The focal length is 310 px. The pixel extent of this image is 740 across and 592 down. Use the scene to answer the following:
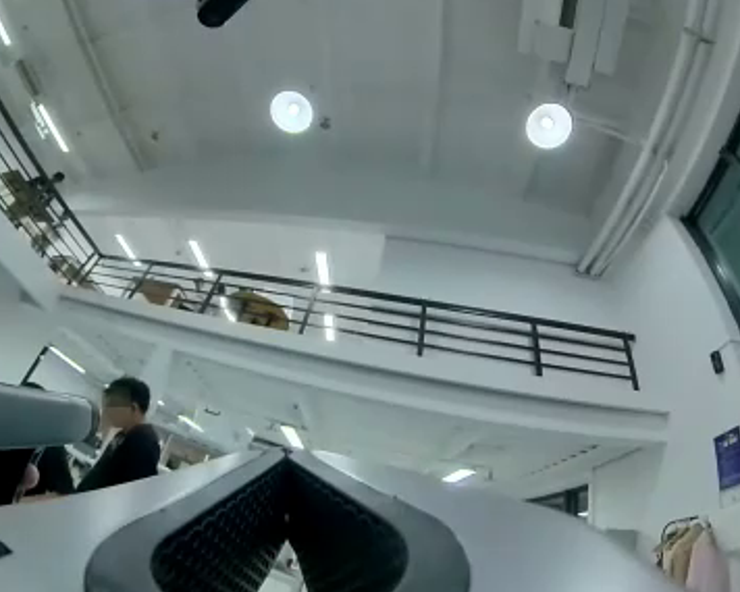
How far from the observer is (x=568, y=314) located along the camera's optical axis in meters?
3.787

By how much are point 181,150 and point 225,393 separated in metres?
3.993

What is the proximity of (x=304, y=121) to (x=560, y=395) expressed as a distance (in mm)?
3963

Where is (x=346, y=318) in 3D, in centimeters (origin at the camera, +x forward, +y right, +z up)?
(346.3, -25.6, -25.2)

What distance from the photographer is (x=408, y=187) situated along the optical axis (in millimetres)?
4442

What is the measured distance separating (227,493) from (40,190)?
17.024 ft

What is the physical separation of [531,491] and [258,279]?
18.603ft

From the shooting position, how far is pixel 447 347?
334.4 centimetres

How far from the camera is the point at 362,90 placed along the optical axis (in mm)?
3650

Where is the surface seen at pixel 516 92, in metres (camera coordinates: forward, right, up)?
(3.358, 1.827, 2.345)

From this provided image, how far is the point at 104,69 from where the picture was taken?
3007mm

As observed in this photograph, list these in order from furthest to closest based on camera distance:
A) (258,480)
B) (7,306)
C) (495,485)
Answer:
(495,485), (7,306), (258,480)

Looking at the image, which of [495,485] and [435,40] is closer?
[435,40]

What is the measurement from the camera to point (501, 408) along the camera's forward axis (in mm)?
2873

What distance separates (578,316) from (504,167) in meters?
2.128

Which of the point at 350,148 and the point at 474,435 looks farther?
the point at 350,148

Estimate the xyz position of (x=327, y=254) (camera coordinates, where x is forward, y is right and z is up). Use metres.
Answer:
(4.608, -0.613, 0.615)

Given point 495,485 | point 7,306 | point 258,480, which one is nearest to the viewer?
point 258,480

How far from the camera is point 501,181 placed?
14.176 feet

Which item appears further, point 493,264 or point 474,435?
point 493,264

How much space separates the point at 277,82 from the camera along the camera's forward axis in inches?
139.55

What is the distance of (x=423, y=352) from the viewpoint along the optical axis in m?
3.324

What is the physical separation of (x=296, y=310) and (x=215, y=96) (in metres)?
3.268
